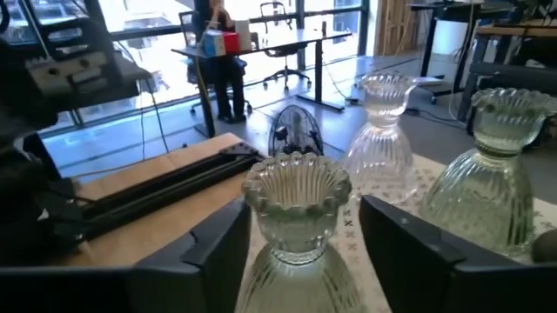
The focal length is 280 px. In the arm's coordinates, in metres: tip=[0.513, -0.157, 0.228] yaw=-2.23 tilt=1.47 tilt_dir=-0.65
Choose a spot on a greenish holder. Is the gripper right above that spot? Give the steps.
Greenish holder: at (296, 218)
Spot straight below the gripper: (314, 247)
Error right in the image ≈ -0.006 m
Error up in the image ≈ -0.010 m (as if seen from straight overhead; perspective puts the point's pixel above the landing spot)
Image right, in the arm's axes = (cos(yaw), sin(yaw)) = (cos(-2.23), sin(-2.23)) = (-0.612, -0.790)
Image up, in the arm's axes = (-sin(yaw), cos(yaw)) = (0.790, -0.612)
Move = error right × image right + error up × image up = -0.006 × (-0.612, -0.790) + (-0.010) × (0.790, -0.612) = (-0.004, 0.011) m
Target = tip + move = (0.513, -0.157) + (-0.004, 0.011) = (0.509, -0.146) m
Length of the move = √((-0.004)² + 0.011²) = 0.012 m
Lined up (within 0.02 m)? 0.012 < 0.02, so yes
